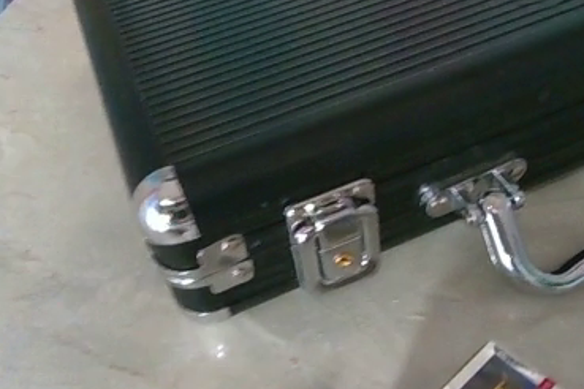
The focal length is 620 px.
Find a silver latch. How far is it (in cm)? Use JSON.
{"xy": [333, 226], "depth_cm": 17.7}
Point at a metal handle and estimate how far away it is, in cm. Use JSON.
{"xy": [486, 200], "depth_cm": 19.1}
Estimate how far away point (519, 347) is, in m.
0.186
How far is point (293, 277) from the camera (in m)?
0.197
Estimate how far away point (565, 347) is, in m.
0.184
